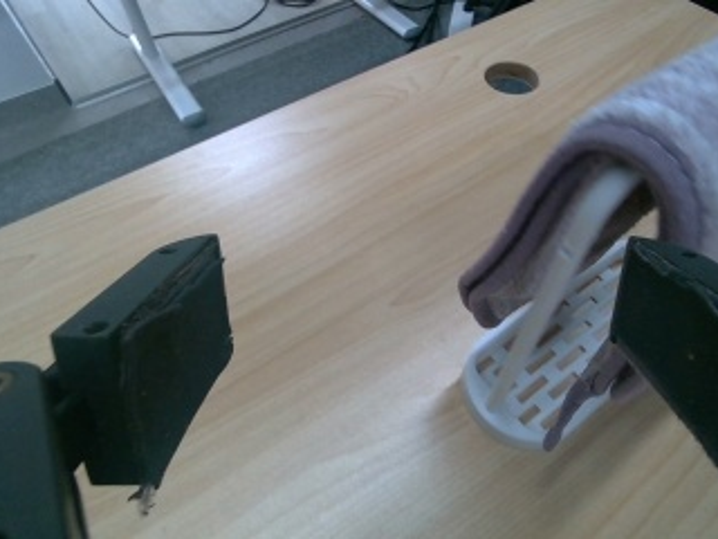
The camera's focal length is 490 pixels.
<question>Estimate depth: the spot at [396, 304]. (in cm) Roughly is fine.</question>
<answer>30 cm</answer>
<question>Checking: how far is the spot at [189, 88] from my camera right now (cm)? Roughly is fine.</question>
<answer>146 cm</answer>
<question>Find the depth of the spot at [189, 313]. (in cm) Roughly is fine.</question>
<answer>9 cm</answer>
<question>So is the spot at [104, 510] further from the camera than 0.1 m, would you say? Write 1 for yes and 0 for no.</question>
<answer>1</answer>
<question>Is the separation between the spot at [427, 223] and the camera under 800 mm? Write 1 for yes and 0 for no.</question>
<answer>1</answer>
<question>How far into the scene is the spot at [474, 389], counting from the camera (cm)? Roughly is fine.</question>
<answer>25 cm</answer>
